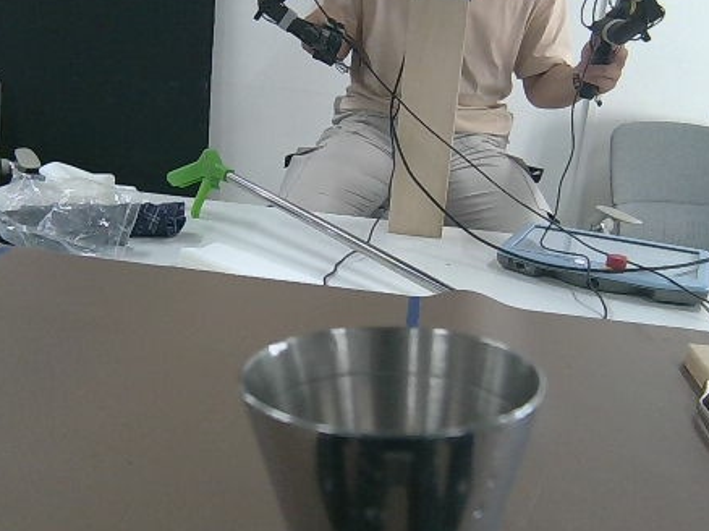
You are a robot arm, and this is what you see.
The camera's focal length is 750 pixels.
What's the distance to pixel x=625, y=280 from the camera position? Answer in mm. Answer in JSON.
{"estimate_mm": 1068}

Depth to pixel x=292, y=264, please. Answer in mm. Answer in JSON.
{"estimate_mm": 1089}

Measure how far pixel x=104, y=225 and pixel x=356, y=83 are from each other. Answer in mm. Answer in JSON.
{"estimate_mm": 885}

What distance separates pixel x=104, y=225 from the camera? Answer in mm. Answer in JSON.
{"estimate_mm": 1007}

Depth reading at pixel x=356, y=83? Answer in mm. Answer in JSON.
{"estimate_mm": 1734}

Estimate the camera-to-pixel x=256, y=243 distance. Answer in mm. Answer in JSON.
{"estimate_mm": 1171}

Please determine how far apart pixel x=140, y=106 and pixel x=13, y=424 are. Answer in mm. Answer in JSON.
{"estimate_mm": 2172}

